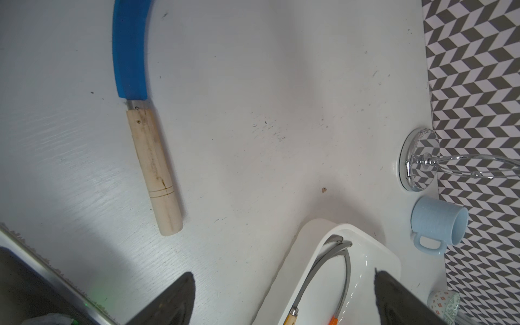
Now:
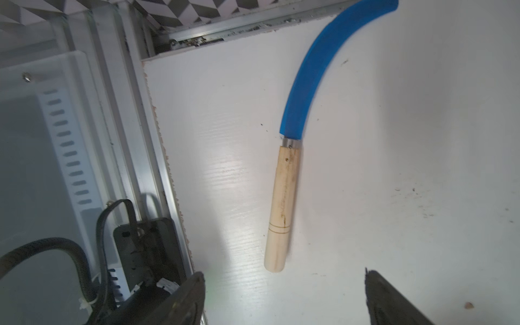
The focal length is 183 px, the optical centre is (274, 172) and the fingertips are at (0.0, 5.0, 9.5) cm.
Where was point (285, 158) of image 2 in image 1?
[136, 121]
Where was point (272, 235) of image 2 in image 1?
[156, 201]
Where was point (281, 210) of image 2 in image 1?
[154, 173]
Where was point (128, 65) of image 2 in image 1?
out of view
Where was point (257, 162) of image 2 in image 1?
[108, 136]
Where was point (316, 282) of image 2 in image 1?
[221, 227]
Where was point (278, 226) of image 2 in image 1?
[157, 189]
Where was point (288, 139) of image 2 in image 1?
[132, 100]
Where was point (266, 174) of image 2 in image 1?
[123, 143]
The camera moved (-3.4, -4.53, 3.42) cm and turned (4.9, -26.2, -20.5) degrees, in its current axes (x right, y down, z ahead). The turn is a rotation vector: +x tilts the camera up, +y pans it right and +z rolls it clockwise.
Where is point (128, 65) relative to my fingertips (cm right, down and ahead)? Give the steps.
Match in image 1: out of view, so can't triangulate
Estimated depth ≈ 19.9 cm
Right of the camera ≈ -16.0 cm
Down from the camera ≈ -11.0 cm
Offset = (right, down, depth) - fingertips = (-16.0, -11.0, 19.9) - (0.0, 5.0, 9.5) = (-16.0, -16.0, 10.4) cm
Is that point where the fingertips would close? no
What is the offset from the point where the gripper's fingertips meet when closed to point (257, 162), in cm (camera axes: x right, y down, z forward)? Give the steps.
Match in image 1: (108, 136)
Lens distortion: small
Corrected for the turn = (108, 136) rotated by (-4.9, 26.2, 20.5) degrees = (236, 128)
Parallax in y = 128 - 162 = -34 px
Pixels from centre = 128 - 172 = -44 px
Depth = (focal length * move down - pixels from centre * move ahead) / parallax = (183 * (-4.53) - (-44) * 3.42) / (-34) = (-828.99 - (-150.48)) / (-34) = -678.51 / (-34) = 20.0 cm
Right of the camera = (x - centre x) * depth / focal length = (257 - 274) * 20.0 / 183 = -1.9 cm
Down from the camera = (y - centre y) * depth / focal length = (162 - 172) * 20.0 / 183 = -1.1 cm
Offset = (right, down, depth) - fingertips = (-1.9, -1.1, 20.0) - (0.0, 5.0, 9.5) = (-1.9, -6.1, 10.5) cm
Is that point where the fingertips would close? no
